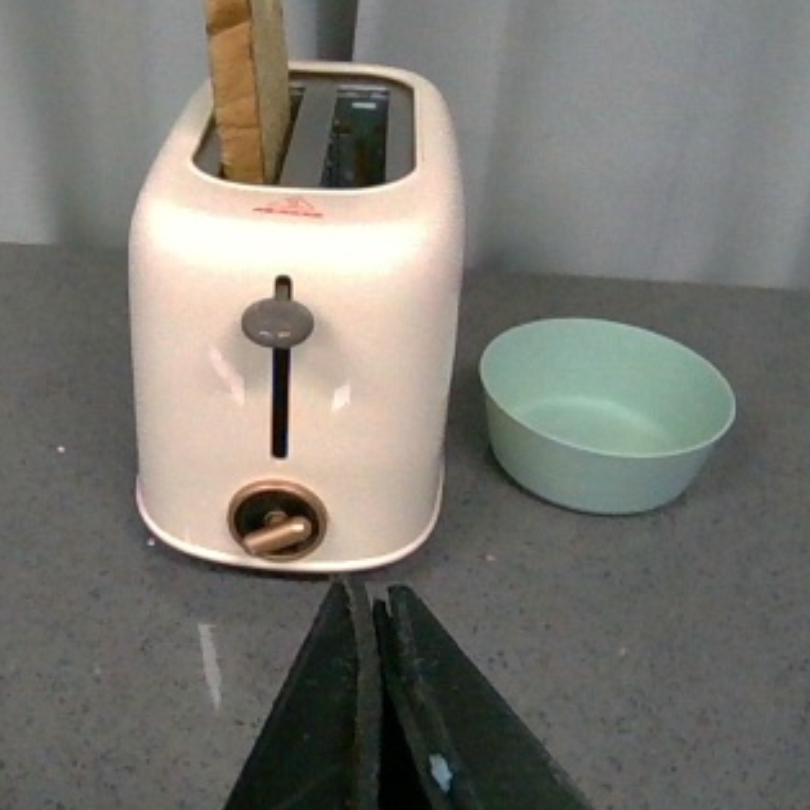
What's the distance from my viewpoint to the green bowl near column 608, row 412? Give it in centimetres.
Answer:
54.8 cm.
How wide does the hand have to open to take the green bowl near column 608, row 412? Give it in centimetres.
Answer:
11.5 cm.
Please work out how wide the toaster near column 291, row 304 is. Give it in centimetres.
Answer:
12.1 cm.
What's the distance from my viewpoint to the toaster near column 291, row 304? Give it in centimetres.
Answer:
34.2 cm.
